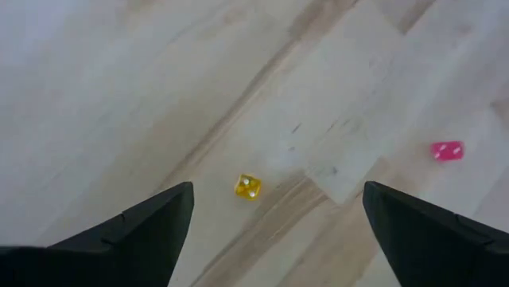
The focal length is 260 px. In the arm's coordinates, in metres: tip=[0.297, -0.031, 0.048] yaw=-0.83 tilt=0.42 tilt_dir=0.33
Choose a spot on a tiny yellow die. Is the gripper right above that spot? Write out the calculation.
Tiny yellow die: pixel (248, 186)
Going straight down, the gripper lands at: (257, 178)
Gap right in the picture ≈ -0.006 m
Gap up in the picture ≈ -0.005 m
Picture right, in the arm's axes = (cos(yaw), sin(yaw)) = (cos(-0.83), sin(-0.83)) = (0.675, -0.738)
Picture up, in the arm's axes = (-sin(yaw), cos(yaw)) = (0.738, 0.675)
Move = gap right × picture right + gap up × picture up = -0.006 × (0.675, -0.738) + (-0.005) × (0.738, 0.675) = (-0.008, 0.001) m
Goal = tip + move = (0.297, -0.031) + (-0.008, 0.001) = (0.289, -0.030) m
Distance to move = √((-0.008)² + 0.001²) = 0.008 m
Lined up (within 0.02 m)? 0.008 < 0.02, so yes
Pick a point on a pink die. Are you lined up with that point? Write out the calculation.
Pink die: pixel (448, 151)
Going straight down, the gripper lands at: (257, 178)
Gap right in the picture ≈ 0.136 m
Gap up in the picture ≈ 0.017 m
Picture right, in the arm's axes = (cos(yaw), sin(yaw)) = (cos(-0.83), sin(-0.83)) = (0.675, -0.738)
Picture up, in the arm's axes = (-sin(yaw), cos(yaw)) = (0.738, 0.675)
Move = gap right × picture right + gap up × picture up = 0.136 × (0.675, -0.738) + 0.017 × (0.738, 0.675) = (0.104, -0.089) m
Goal = tip + move = (0.297, -0.031) + (0.104, -0.089) = (0.401, -0.120) m
Distance to move = √(0.104² + (-0.089)²) = 0.137 m
Lined up (within 0.02 m)? 0.137 ≥ 0.02, so no
